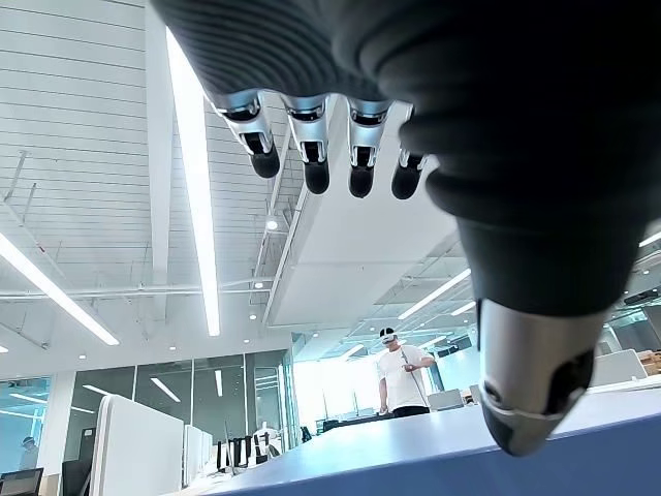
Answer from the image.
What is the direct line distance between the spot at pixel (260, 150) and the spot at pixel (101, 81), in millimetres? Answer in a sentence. The distance of the spot at pixel (260, 150) from the spot at pixel (101, 81) is about 2140 millimetres.
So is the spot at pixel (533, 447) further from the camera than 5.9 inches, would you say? No.
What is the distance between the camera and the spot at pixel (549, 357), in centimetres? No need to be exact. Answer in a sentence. Measured from the camera, the spot at pixel (549, 357) is 6 centimetres away.
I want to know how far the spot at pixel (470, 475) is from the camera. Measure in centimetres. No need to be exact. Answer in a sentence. Relative to the camera, the spot at pixel (470, 475) sits at a depth of 10 centimetres.
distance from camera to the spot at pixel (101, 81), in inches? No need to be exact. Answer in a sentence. The camera sees the spot at pixel (101, 81) at a depth of 66 inches.
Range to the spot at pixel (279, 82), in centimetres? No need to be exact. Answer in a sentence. The spot at pixel (279, 82) lies at roughly 8 centimetres from the camera.
